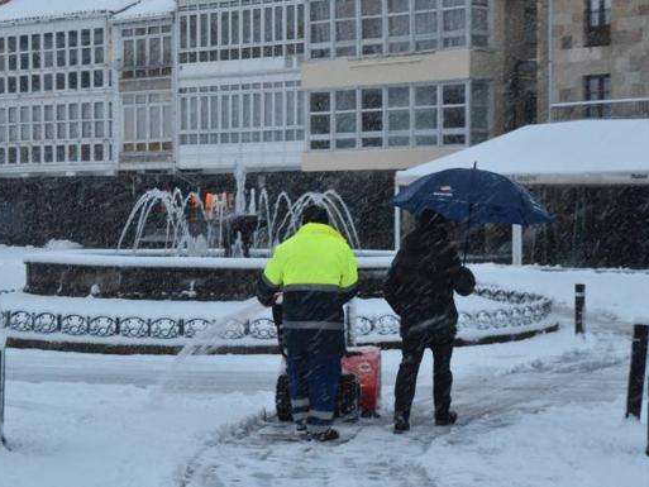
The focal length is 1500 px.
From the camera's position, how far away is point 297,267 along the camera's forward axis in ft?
37.4

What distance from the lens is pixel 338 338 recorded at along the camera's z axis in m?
11.4

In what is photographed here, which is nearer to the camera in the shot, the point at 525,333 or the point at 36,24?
the point at 525,333

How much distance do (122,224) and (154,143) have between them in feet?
15.4

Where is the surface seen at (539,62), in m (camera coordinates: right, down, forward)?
(6.41, -5.39, 44.59)

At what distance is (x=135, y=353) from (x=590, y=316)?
32.5 feet

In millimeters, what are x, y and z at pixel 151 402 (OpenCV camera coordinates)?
(-1557, 1432, 13438)

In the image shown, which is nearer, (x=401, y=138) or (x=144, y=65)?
(x=401, y=138)

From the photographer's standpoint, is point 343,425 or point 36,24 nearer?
point 343,425

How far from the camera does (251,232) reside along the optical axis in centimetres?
2863

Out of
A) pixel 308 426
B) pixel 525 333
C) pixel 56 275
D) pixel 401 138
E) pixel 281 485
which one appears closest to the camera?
pixel 281 485

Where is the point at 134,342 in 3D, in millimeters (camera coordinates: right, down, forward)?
(-2568, 1336, 20238)

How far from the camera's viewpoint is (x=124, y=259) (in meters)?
25.6

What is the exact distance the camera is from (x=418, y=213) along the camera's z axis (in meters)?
13.1

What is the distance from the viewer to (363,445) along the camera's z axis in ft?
36.5

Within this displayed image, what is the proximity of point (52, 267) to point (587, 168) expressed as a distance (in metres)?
14.2

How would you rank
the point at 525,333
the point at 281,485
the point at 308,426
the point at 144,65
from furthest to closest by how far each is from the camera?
the point at 144,65
the point at 525,333
the point at 308,426
the point at 281,485

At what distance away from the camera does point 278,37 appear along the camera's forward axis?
5156 cm

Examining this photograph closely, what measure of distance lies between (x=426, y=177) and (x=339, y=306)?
11.0 ft

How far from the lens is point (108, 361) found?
1942 cm

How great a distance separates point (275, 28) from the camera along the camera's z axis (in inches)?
2033

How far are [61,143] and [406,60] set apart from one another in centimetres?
1778

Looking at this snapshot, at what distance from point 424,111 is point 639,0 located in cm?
806
